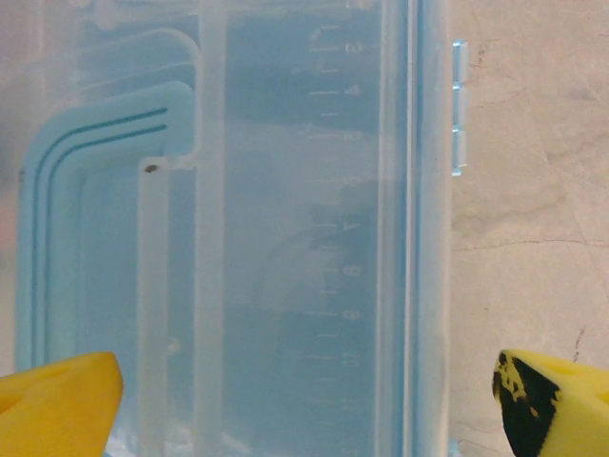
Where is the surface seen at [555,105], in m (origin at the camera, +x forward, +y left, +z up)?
(0.192, -0.132, 0.064)

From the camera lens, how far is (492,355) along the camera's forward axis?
196mm

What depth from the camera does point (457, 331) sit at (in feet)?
0.654

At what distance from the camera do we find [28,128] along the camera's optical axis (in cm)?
24.3

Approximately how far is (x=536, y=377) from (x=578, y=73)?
0.184 meters

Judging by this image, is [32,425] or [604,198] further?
[604,198]

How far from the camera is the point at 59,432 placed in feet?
0.235

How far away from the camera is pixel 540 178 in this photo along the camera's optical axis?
192 mm

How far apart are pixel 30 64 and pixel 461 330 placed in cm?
31.4

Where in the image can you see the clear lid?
[285, 237]

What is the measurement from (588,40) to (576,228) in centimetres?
9.6

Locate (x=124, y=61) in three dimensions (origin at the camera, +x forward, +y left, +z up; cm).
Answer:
(22.9, 10.9, 10.4)

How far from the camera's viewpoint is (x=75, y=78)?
0.237 m

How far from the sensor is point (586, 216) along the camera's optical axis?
0.188 metres

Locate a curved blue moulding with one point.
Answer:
(95, 143)

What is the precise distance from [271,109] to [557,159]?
15.2 cm

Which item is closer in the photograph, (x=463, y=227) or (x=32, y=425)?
(x=32, y=425)

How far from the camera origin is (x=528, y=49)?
194 millimetres

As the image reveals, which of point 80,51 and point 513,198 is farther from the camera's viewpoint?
point 80,51
